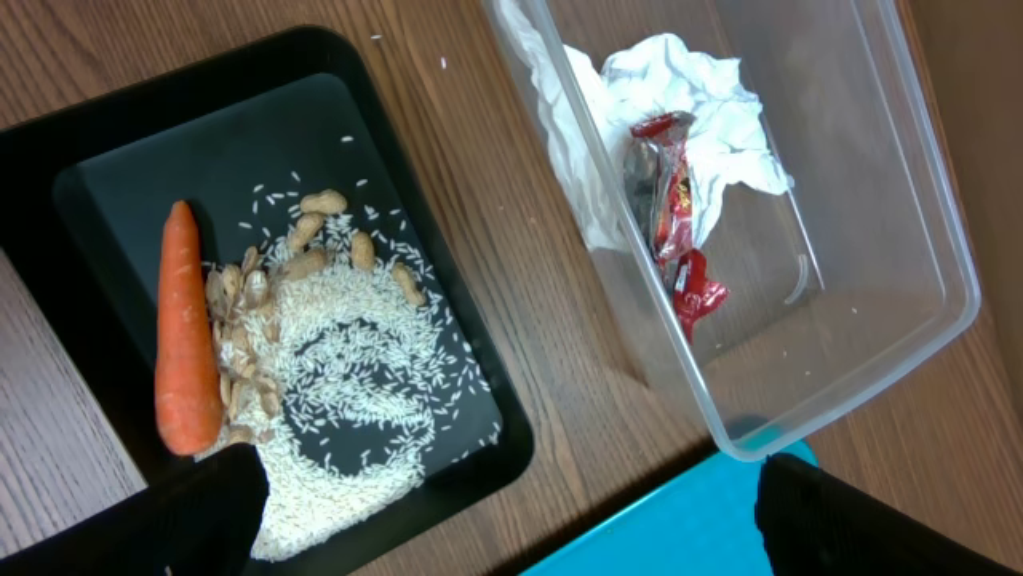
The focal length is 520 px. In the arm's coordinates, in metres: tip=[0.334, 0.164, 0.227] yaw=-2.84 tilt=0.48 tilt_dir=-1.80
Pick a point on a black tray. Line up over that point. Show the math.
Black tray: at (80, 263)
Going straight down, the gripper lands at: (415, 327)
Offset right in the picture ≈ -0.177 m
Offset up in the picture ≈ 0.037 m
Picture right, in the arm's axes = (cos(yaw), sin(yaw)) = (cos(-2.84), sin(-2.84)) = (-0.955, -0.297)
Picture up, in the arm's axes = (-sin(yaw), cos(yaw)) = (0.297, -0.955)
Move = offset right × picture right + offset up × picture up = -0.177 × (-0.955, -0.297) + 0.037 × (0.297, -0.955) = (0.180, 0.017) m
Goal = tip + move = (0.334, 0.164) + (0.180, 0.017) = (0.514, 0.181) m
Length of the move = √(0.180² + 0.017²) = 0.181 m
Already lined up (within 0.02 m)? 0.181 ≥ 0.02, so no
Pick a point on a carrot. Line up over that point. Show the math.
Carrot: at (189, 408)
Going straight down, the gripper lands at: (415, 327)
Offset right in the picture ≈ -0.119 m
Offset up in the picture ≈ -0.038 m
Picture right, in the arm's axes = (cos(yaw), sin(yaw)) = (cos(-2.84), sin(-2.84)) = (-0.955, -0.297)
Picture up, in the arm's axes = (-sin(yaw), cos(yaw)) = (0.297, -0.955)
Move = offset right × picture right + offset up × picture up = -0.119 × (-0.955, -0.297) + (-0.038) × (0.297, -0.955) = (0.102, 0.072) m
Goal = tip + move = (0.334, 0.164) + (0.102, 0.072) = (0.436, 0.236) m
Length of the move = √(0.102² + 0.072²) = 0.125 m
Already lined up (within 0.02 m)? 0.125 ≥ 0.02, so no
